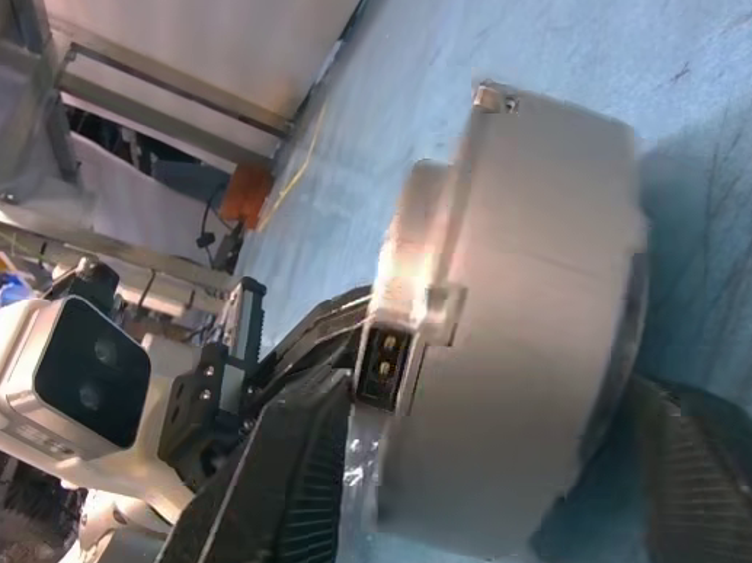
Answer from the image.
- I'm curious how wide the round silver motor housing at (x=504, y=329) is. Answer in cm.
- Probably around 4.4 cm.
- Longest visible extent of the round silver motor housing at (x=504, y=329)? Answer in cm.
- Approximately 8.7 cm.
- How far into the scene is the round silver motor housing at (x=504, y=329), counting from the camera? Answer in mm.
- Roughly 86 mm from the viewpoint.
